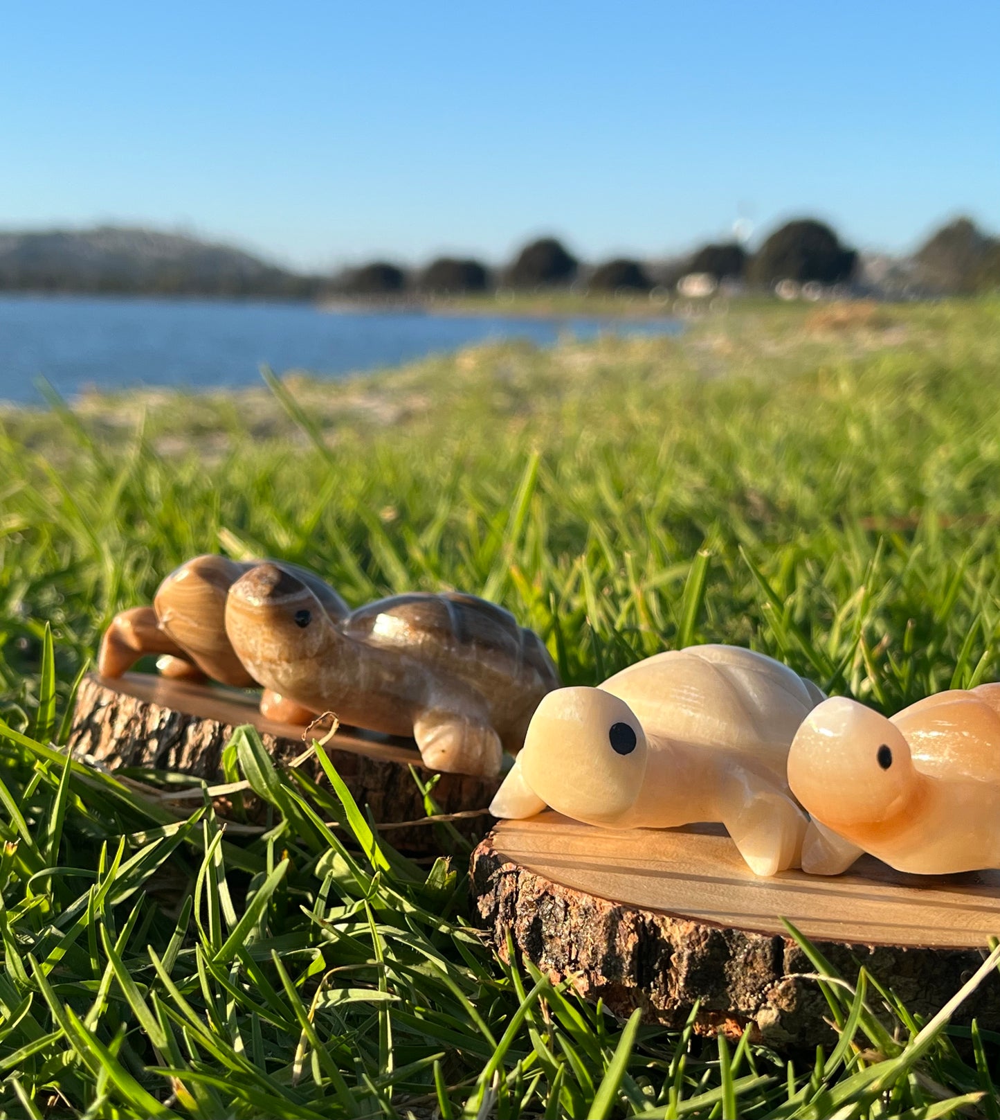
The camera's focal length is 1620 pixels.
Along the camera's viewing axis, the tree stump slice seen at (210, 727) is 34 cm out.
